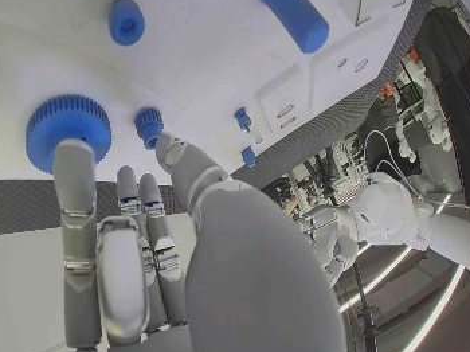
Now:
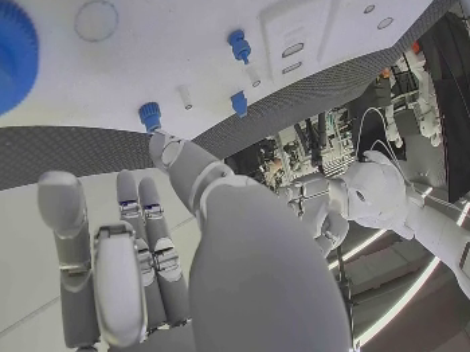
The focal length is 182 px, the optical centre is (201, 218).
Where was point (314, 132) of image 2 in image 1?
[324, 165]
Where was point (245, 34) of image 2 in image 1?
[246, 110]
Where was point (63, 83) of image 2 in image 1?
[119, 155]
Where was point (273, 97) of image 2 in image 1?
[277, 145]
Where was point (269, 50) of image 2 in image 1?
[266, 116]
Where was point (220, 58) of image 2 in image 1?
[230, 129]
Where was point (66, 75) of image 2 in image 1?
[122, 150]
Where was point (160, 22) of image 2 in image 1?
[187, 114]
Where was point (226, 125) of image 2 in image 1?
[239, 174]
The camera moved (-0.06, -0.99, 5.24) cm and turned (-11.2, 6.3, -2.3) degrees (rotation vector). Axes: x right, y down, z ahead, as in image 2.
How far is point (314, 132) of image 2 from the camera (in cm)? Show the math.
In image 1: (324, 165)
Lens distortion: too large to triangulate
Estimated depth ≈ 68.6 cm
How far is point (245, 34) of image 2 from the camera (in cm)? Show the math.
In image 1: (246, 110)
Lens distortion: too large to triangulate
Estimated depth ≈ 12.0 cm
